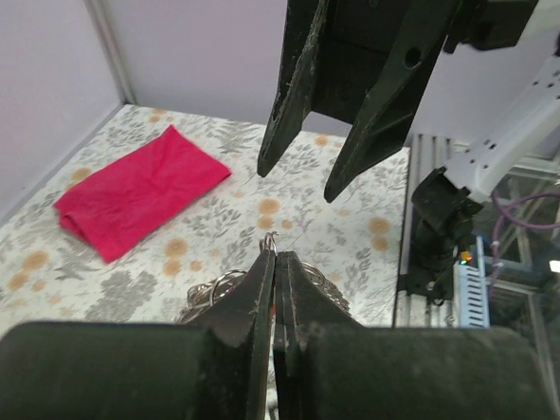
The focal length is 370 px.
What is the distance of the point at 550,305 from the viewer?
54.6 centimetres

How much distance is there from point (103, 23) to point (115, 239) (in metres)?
0.533

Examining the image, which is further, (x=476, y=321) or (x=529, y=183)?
(x=529, y=183)

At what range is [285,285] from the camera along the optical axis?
10.2 cm

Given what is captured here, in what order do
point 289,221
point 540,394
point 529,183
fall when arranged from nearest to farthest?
point 540,394 < point 289,221 < point 529,183

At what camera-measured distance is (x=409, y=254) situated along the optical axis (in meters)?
0.604

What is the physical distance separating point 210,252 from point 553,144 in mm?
721

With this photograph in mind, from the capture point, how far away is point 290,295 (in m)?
0.094

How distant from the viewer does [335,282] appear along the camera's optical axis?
0.580m

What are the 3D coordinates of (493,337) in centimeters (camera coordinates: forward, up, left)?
(3.3, -1.2, -1.9)

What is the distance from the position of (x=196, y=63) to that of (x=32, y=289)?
580mm

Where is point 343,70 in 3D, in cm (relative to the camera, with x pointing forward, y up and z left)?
(22.5, 8.5, -3.9)

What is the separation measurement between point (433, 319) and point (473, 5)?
0.420 m

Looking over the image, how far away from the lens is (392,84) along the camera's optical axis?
0.181m

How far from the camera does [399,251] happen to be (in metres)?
0.616

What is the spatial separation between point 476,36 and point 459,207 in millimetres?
273

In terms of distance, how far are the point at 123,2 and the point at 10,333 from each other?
37.50 inches

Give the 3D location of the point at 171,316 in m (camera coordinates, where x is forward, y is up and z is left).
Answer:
(0.548, -0.158, 0.161)

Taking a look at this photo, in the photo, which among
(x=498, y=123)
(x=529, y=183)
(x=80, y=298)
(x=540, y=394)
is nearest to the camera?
(x=540, y=394)

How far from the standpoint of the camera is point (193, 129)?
0.864m

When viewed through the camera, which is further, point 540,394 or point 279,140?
point 279,140

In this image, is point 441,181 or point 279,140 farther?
point 441,181

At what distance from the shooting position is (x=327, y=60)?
225 millimetres
